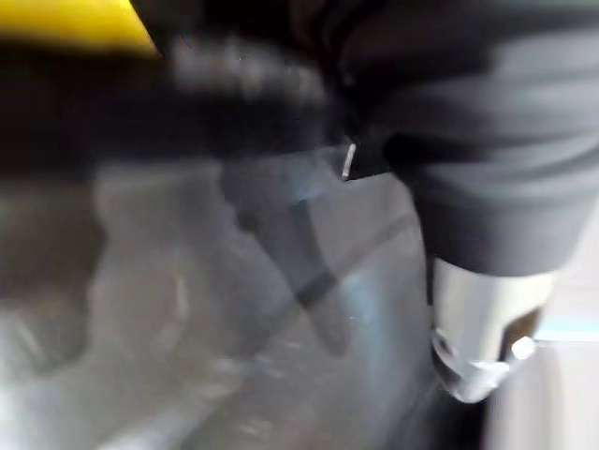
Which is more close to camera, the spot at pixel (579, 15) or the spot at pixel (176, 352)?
spot at pixel (579, 15)
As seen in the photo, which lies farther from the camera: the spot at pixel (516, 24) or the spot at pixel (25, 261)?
spot at pixel (25, 261)
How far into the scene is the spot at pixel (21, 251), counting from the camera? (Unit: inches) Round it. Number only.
5
